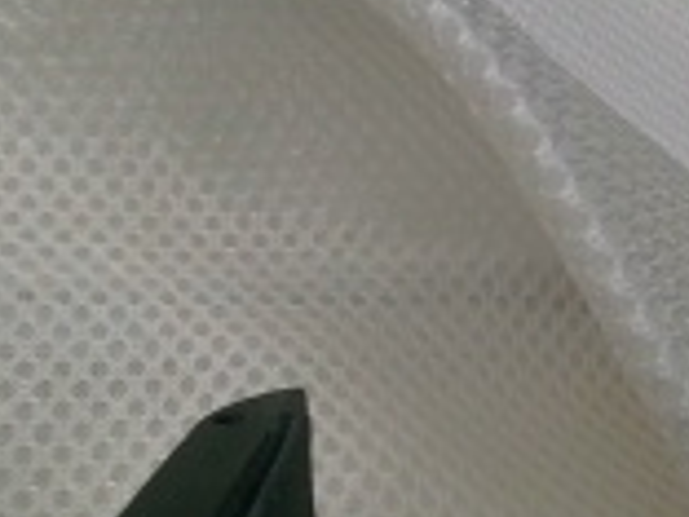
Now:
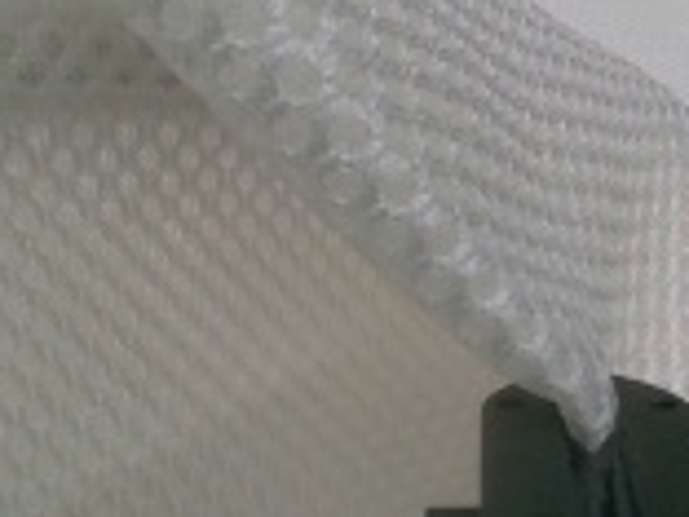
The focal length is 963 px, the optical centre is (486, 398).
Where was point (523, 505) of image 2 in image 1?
on the gripper
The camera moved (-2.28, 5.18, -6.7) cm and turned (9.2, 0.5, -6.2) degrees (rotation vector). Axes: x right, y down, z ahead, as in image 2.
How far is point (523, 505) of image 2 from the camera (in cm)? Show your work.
In image 1: it moves with the camera, so can't triangulate
Depth ~ 8.1 cm
